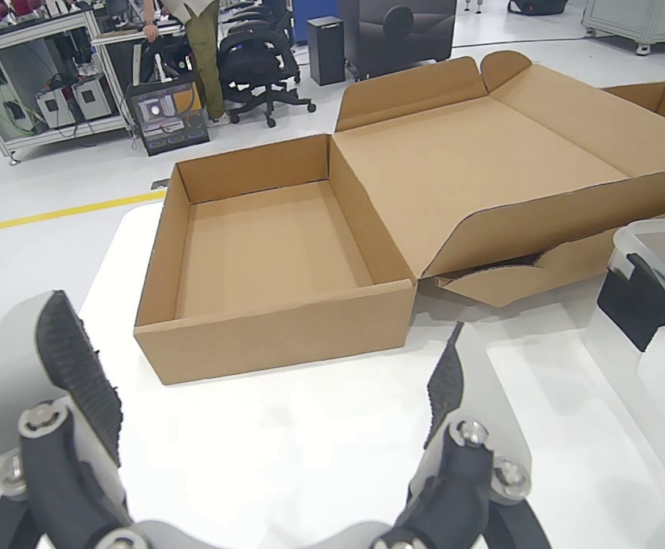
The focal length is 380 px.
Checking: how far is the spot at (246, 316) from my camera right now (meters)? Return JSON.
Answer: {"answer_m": 0.26}
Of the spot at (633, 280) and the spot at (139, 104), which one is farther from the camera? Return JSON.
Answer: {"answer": "spot at (139, 104)"}
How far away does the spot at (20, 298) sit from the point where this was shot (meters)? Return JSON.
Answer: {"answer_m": 1.46}
